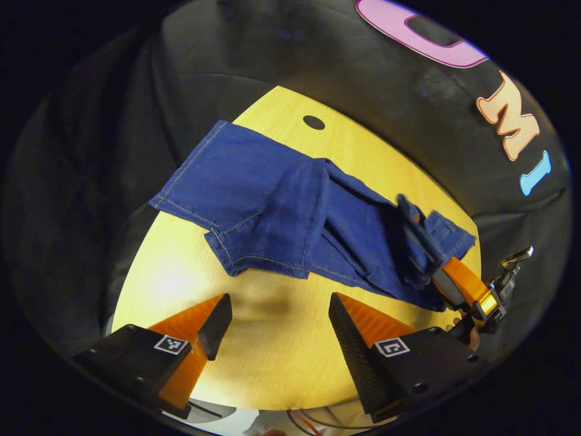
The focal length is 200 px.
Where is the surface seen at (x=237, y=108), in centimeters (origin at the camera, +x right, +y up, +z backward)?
(-15.9, 38.4, -49.0)

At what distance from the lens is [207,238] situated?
20.4 centimetres

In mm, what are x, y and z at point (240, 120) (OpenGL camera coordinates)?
(-89, 201, -304)

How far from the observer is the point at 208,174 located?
235 millimetres

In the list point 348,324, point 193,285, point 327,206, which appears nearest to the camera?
point 348,324

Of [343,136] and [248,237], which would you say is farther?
[343,136]

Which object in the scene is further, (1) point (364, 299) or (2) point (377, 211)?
(2) point (377, 211)

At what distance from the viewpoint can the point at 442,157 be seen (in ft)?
1.439

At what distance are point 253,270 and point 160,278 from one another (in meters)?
0.112

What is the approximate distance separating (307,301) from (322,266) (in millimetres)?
57

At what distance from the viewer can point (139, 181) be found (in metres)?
0.502

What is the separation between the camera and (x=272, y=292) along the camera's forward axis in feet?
0.705

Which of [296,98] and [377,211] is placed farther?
[296,98]

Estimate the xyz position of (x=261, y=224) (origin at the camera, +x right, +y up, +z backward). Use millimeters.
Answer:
(-33, -9, -222)

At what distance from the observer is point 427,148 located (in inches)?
17.34

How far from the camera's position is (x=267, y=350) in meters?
0.180

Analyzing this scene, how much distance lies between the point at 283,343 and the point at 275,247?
13.8 cm

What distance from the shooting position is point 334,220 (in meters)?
0.252

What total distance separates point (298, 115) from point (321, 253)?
335 mm

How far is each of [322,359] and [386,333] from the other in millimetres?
193

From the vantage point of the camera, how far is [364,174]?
0.377 metres

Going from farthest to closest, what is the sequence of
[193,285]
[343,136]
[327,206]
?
1. [343,136]
2. [327,206]
3. [193,285]

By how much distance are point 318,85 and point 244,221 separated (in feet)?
1.453
